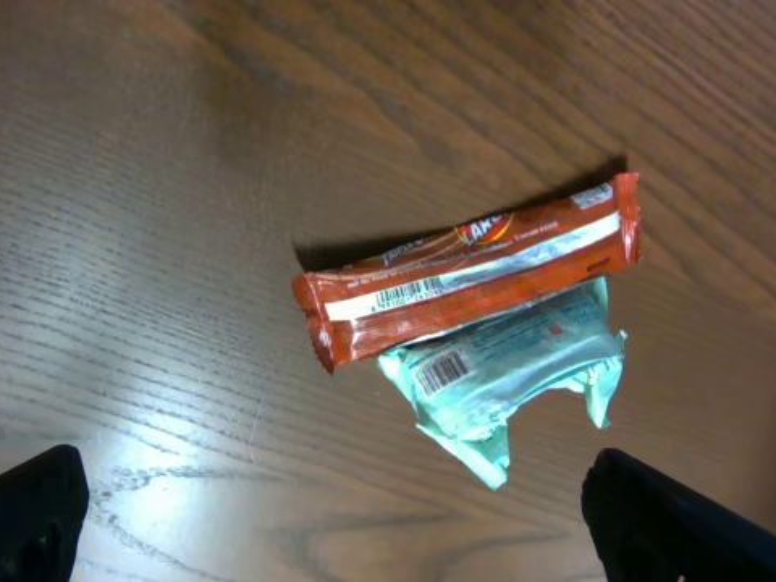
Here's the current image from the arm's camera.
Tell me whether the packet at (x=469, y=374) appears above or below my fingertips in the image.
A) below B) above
B
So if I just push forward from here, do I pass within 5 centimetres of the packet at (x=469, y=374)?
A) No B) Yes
A
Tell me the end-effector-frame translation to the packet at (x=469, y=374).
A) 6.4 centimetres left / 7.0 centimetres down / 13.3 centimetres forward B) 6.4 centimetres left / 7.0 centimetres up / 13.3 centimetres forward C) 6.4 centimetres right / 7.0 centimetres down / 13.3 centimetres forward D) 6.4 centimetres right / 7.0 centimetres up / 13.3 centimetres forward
C
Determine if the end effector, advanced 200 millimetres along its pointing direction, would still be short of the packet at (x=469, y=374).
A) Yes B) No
B
